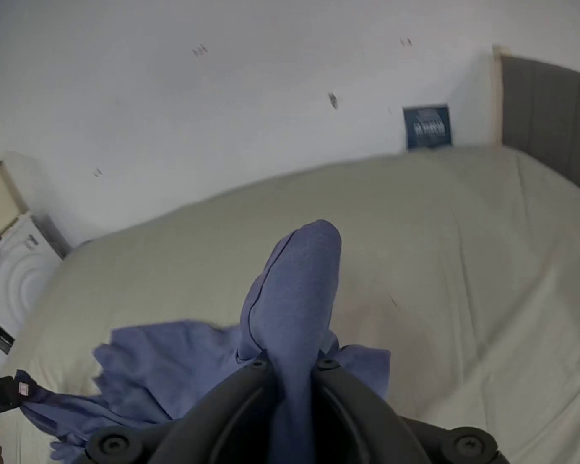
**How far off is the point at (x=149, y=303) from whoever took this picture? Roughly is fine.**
42 cm

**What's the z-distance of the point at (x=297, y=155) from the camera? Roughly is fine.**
76 cm

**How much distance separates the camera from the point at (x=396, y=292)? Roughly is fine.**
29 cm

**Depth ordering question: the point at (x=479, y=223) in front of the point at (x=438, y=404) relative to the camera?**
No

